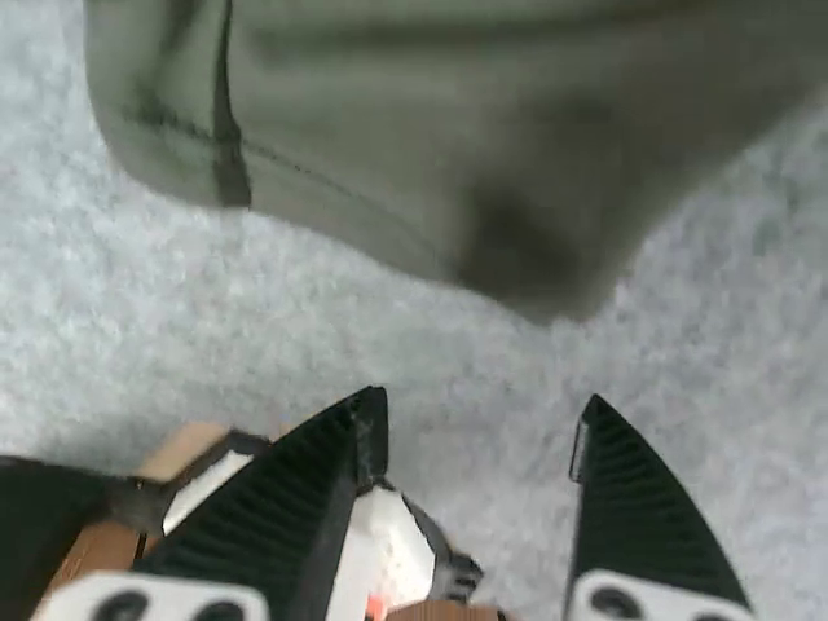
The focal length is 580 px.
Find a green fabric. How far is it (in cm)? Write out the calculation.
Pixel: (498, 148)
Edges: (118, 159), (727, 159)
Size in pixels = 727 - 118 = 609 px
True size ≈ 14.1 cm
Depth = focal length · true size / size in pixels = 580 · 14.1 / 609 = 13.4 cm
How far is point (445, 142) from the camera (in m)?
0.130
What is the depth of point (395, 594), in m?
0.238
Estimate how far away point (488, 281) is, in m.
0.152
